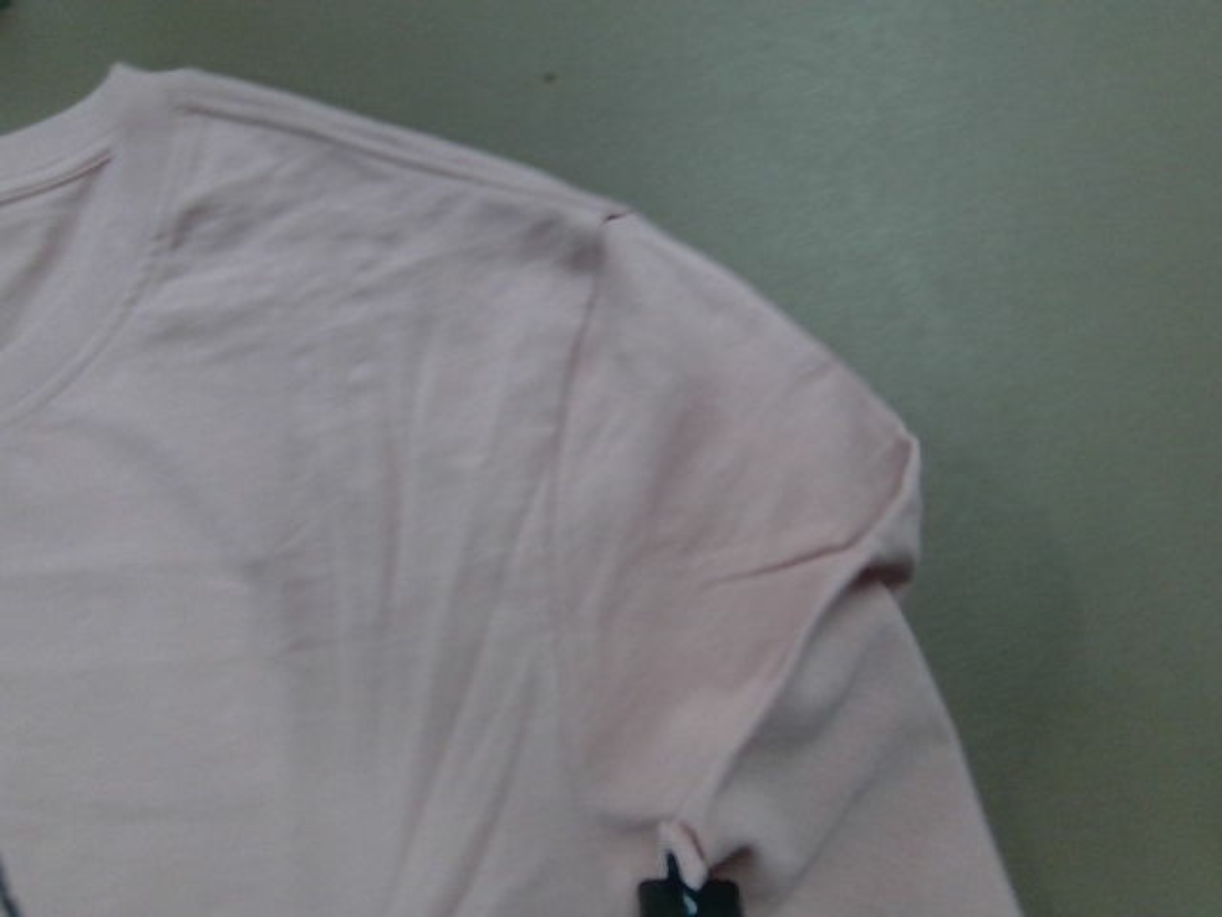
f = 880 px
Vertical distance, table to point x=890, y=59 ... 0.00m
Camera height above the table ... 0.21m
